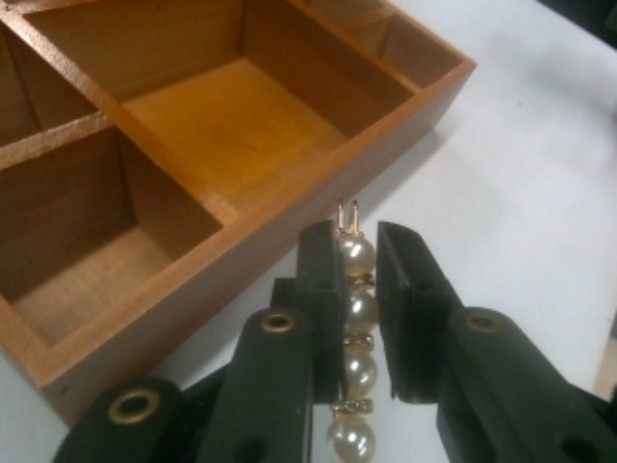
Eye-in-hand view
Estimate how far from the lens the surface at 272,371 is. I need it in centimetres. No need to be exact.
Looks like 6cm.
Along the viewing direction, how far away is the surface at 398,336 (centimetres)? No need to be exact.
Approximately 8cm.
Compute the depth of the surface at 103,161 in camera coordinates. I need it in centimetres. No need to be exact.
The camera is 15cm from the surface at 103,161.
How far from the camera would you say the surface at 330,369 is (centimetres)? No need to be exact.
It's about 8cm away.
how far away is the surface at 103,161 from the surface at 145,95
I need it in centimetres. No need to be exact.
Straight line: 9cm.
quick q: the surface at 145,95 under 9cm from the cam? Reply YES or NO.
NO.
